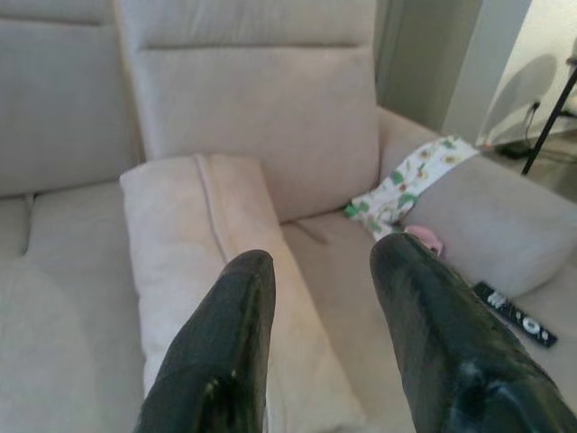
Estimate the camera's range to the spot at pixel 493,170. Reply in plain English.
Measured from the camera, the spot at pixel 493,170 is 87.8 centimeters away.
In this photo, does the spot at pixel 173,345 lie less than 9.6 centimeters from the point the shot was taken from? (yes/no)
Yes
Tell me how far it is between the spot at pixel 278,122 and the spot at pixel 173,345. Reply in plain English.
distance from the spot at pixel 278,122 to the spot at pixel 173,345 is roughly 79.3 centimeters
